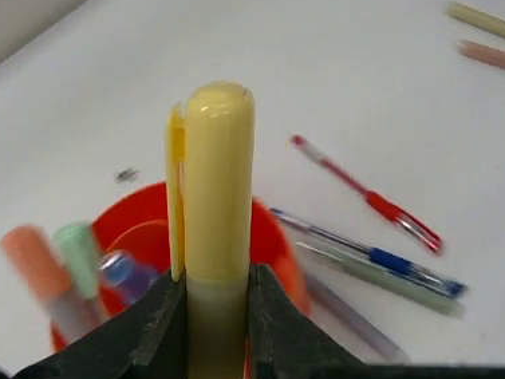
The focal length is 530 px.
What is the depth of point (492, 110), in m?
0.398
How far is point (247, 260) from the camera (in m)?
0.125
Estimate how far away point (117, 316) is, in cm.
10.0
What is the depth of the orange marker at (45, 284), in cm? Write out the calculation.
Real size ≈ 2.1 cm
Endpoints: (33, 293), (65, 270)
Size in pixels = √((65 − 33)² + (293 − 270)²) = 39 px
Distance = focal length × real size / size in pixels = 530 × 2.1 / 39 = 28.5 cm
